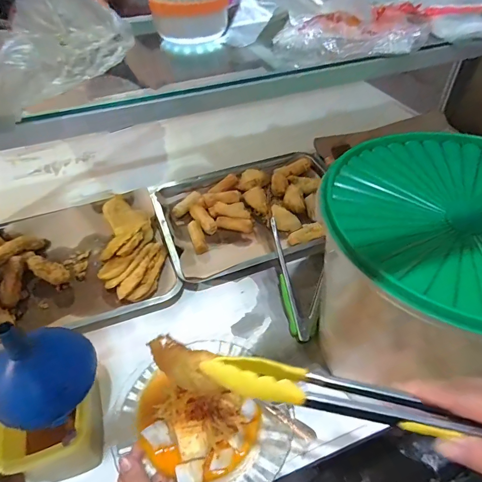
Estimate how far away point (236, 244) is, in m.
0.71
